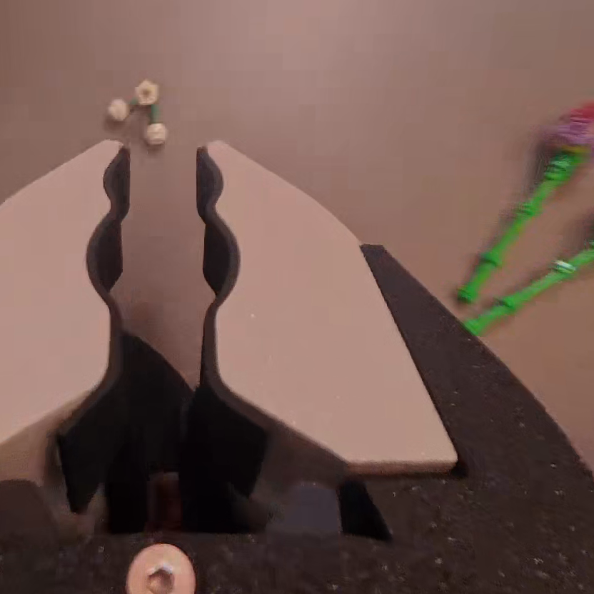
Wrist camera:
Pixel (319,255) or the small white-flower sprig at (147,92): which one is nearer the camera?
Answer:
pixel (319,255)
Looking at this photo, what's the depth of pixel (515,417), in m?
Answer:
approximately 0.081 m
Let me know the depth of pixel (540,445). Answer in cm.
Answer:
approximately 7.8 cm
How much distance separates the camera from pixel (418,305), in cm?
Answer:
approximately 9.3 cm
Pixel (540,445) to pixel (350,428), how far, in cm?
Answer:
approximately 2.1 cm
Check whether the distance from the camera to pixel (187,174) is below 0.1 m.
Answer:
no
